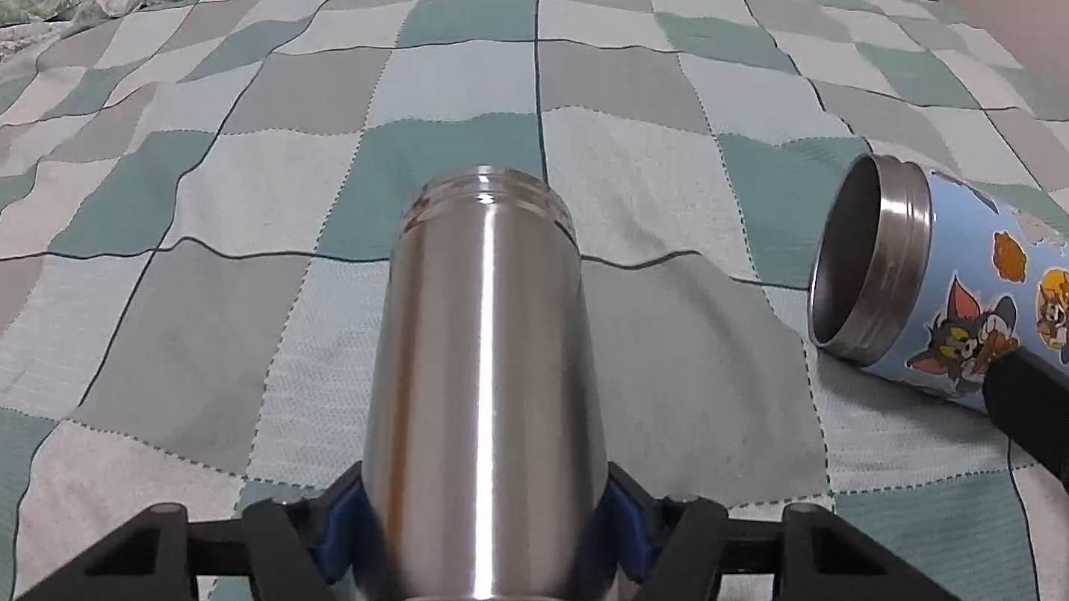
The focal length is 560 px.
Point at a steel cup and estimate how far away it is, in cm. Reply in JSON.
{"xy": [484, 376], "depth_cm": 12.4}
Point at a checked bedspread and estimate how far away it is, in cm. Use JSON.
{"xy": [266, 175], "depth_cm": 27.3}
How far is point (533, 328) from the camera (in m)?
0.134
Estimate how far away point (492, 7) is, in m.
0.389
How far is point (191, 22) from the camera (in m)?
0.473
